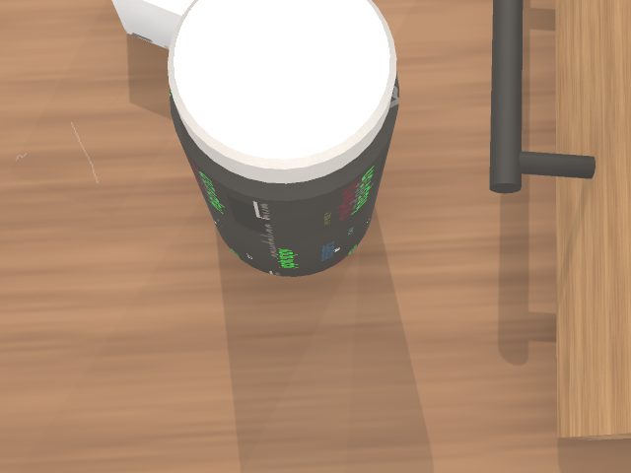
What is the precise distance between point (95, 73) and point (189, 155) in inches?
5.59

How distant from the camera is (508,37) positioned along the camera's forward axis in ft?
0.930

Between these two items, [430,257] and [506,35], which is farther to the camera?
[430,257]

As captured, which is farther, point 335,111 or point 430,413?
point 430,413

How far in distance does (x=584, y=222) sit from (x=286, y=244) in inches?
4.18

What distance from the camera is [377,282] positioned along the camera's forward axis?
1.040 ft

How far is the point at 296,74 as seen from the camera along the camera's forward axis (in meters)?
0.206

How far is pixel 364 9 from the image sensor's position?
211mm

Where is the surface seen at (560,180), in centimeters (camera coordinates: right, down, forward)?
(9.7, -2.2, 31.3)

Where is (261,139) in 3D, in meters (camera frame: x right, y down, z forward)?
(-0.014, -0.025, 0.201)

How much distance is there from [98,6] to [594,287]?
23.9cm

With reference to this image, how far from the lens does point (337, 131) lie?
0.202 m

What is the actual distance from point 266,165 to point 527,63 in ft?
0.608

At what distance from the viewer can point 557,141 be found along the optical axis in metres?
0.321

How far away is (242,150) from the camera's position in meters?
0.200

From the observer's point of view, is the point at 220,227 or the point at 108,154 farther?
the point at 108,154

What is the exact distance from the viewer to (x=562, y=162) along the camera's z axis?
10.73 inches
